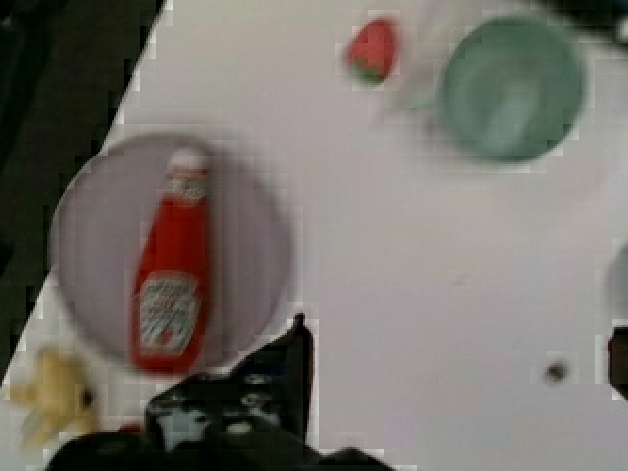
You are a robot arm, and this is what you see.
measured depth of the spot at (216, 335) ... 0.571 m
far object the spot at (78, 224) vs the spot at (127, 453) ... the spot at (78, 224)
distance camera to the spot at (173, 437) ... 0.106 m
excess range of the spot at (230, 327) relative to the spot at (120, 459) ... 0.478 m
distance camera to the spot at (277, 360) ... 0.133 m
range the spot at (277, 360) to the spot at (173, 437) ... 0.031 m
